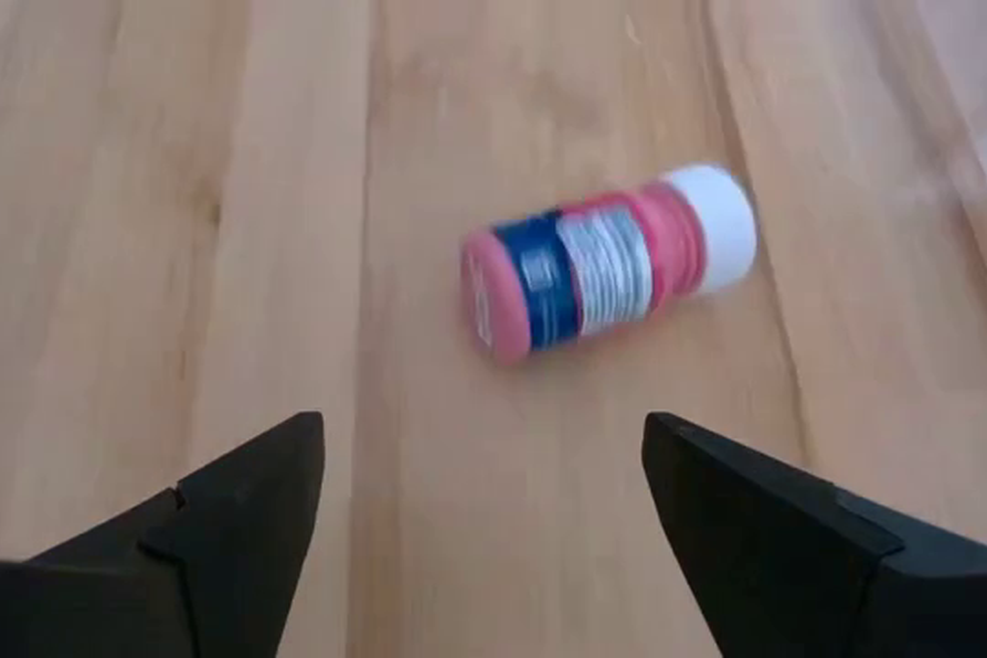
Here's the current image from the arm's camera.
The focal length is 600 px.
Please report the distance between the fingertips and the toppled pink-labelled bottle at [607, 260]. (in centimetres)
7.7 centimeters
